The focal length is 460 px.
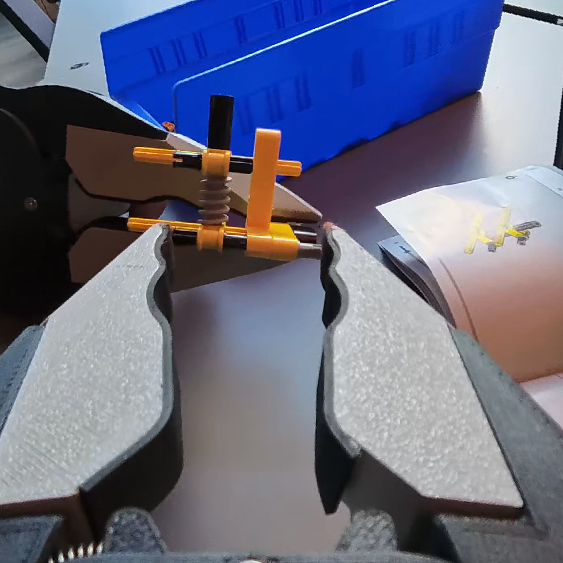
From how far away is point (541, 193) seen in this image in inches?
9.63

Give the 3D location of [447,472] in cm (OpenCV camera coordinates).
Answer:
(2.3, 2.7, 6.9)

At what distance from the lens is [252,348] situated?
24.9 cm

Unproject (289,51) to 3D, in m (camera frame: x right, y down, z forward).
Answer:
(0.003, -0.148, 0.295)

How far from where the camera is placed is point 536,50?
461 millimetres

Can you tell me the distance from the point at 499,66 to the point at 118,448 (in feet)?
1.64

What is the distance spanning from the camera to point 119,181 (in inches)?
6.84

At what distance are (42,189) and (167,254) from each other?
0.09m

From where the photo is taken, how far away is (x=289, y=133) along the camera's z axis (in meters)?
0.34

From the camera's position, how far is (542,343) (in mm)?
205

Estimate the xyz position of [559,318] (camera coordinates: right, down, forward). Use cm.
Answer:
(11.6, 1.5, 20.5)

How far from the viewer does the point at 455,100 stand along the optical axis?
41.1 cm

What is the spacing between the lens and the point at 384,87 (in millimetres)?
357

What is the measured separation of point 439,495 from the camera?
0.216ft
